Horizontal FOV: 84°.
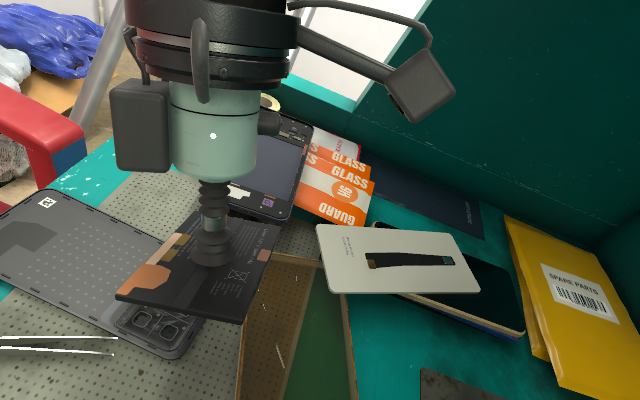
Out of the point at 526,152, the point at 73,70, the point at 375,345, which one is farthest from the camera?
the point at 73,70

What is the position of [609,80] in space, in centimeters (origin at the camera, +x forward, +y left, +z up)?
(36.0, -29.3, 12.1)

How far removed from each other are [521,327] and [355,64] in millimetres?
285

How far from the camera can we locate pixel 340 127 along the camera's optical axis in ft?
1.50

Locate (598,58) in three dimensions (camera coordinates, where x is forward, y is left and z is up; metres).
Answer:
(0.350, -0.274, 0.139)

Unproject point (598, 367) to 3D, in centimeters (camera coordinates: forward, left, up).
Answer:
(31.7, -24.9, -15.0)

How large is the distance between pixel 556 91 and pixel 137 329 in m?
0.44

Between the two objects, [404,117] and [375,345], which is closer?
[375,345]

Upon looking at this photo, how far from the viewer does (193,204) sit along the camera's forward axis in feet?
1.04

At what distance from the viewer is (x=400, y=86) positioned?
0.488 feet

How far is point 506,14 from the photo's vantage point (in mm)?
343

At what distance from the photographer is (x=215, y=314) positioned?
16.2cm

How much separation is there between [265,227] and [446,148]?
0.30 m

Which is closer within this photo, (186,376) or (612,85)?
(186,376)

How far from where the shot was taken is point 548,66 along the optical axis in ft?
1.19

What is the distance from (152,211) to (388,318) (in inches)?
8.60

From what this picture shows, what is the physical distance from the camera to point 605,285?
409 millimetres

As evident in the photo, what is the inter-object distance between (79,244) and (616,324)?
1.648ft

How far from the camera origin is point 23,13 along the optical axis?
3.903ft

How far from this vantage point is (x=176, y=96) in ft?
0.49

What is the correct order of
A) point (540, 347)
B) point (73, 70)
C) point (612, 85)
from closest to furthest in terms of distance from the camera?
point (540, 347)
point (612, 85)
point (73, 70)

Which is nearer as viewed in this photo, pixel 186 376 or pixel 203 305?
pixel 203 305

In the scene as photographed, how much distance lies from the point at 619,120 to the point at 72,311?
0.53 m
